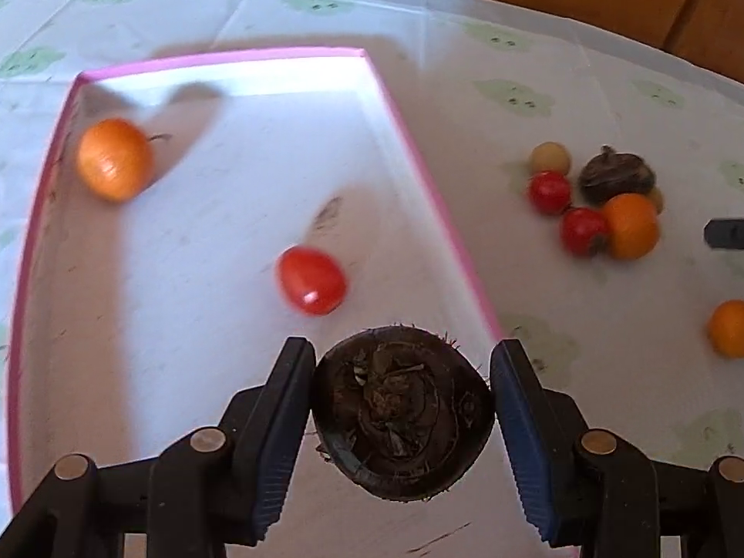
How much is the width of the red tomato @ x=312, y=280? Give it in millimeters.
31
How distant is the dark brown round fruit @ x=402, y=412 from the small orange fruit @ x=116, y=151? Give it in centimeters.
17.7
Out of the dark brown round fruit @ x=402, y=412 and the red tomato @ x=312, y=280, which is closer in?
dark brown round fruit
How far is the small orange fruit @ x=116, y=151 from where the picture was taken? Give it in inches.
7.5
